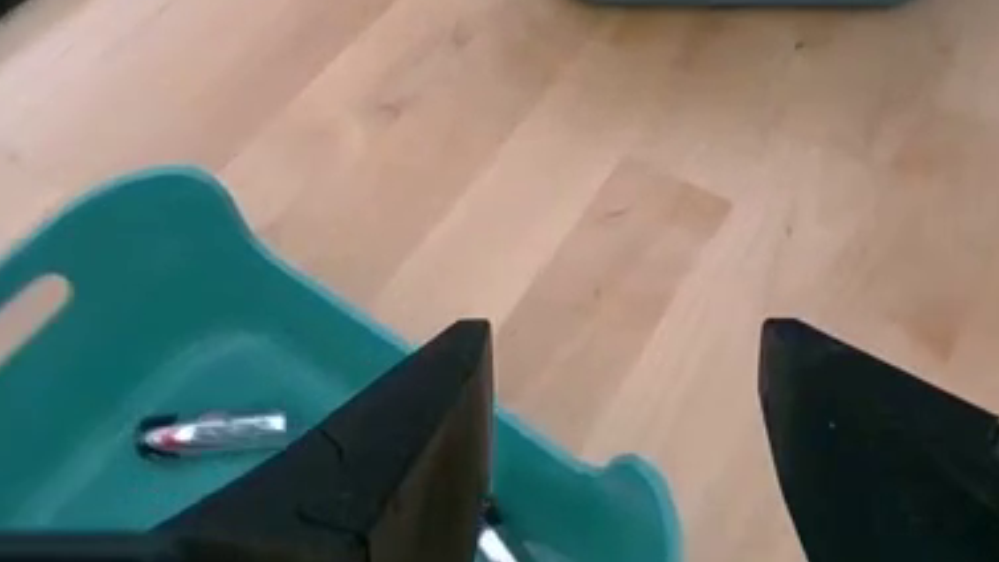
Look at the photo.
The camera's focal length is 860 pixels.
Operator: How far does the hand have to reach forward to get level with the teal bin @ [41, 353]?
Robot: 13.2 cm
Operator: Looking at the image, how far left or right of the fingertips is the teal bin @ [41, 353]?
Robot: left 16.4 cm
